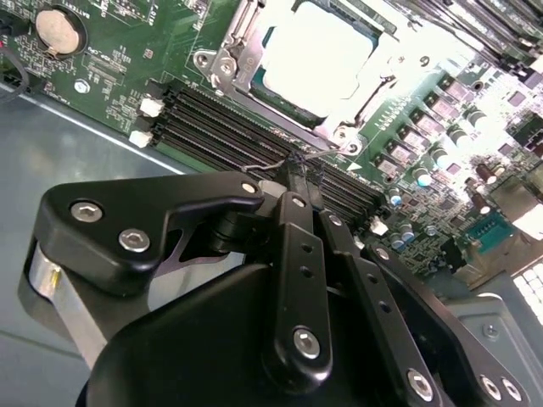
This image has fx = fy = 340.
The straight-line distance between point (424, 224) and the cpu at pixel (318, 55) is 5in.
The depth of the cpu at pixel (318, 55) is 6in.
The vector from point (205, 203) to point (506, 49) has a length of 6in.
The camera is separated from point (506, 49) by 6in.
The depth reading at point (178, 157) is 8in.
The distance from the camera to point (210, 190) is 4in.
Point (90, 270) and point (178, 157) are 5in apart.
